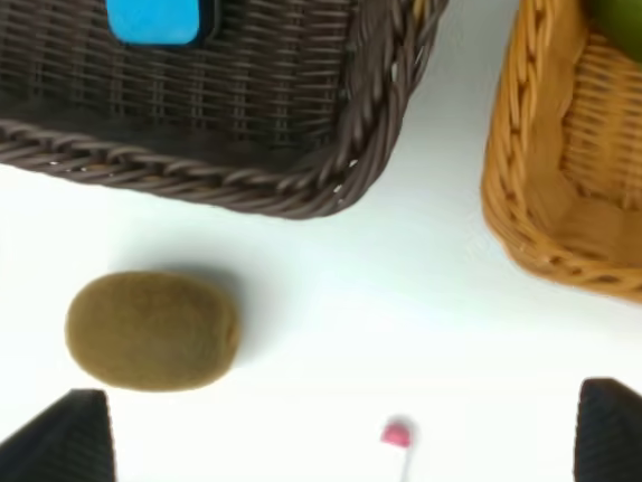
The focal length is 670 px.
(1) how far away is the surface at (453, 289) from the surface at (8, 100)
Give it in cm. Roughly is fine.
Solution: 23 centimetres
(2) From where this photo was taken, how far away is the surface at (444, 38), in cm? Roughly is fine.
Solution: 32 centimetres
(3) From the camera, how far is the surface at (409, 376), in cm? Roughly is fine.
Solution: 32 centimetres
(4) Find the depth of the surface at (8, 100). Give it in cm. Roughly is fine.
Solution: 33 centimetres
